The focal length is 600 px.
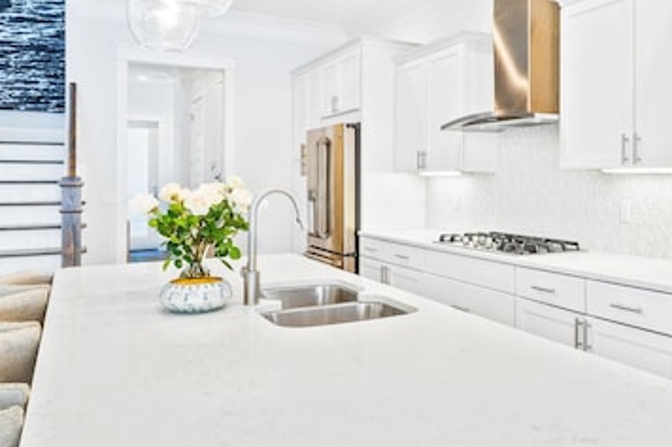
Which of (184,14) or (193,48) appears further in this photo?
(193,48)

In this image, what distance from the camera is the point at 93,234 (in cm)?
543

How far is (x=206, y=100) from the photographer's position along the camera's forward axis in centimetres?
728

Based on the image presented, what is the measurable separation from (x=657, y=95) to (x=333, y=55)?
2993 mm

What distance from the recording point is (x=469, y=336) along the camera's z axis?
159cm

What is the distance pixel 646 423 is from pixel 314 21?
17.9ft

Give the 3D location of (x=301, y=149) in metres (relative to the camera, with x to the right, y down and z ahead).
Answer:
(-0.32, -0.72, 5.87)

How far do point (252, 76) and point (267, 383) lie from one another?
4964 millimetres

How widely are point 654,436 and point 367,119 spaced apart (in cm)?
389

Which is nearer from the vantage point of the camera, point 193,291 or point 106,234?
point 193,291

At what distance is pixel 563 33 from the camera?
10.1 ft

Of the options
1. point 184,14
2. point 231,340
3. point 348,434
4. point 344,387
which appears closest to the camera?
point 348,434

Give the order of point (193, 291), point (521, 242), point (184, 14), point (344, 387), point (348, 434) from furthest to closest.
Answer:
1. point (521, 242)
2. point (184, 14)
3. point (193, 291)
4. point (344, 387)
5. point (348, 434)

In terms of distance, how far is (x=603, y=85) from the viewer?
112 inches

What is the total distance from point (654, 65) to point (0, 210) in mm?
5059

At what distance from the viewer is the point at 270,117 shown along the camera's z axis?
19.6 feet

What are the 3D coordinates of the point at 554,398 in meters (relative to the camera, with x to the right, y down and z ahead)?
(0.42, 0.33, 1.14)

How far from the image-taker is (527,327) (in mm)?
2944

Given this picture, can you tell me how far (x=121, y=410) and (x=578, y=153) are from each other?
257cm

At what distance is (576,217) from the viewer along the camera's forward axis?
11.1 ft

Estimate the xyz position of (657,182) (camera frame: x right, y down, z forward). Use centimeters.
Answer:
(161, -21, 288)

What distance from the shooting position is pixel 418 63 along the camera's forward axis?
439cm

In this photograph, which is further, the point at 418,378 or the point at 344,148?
the point at 344,148
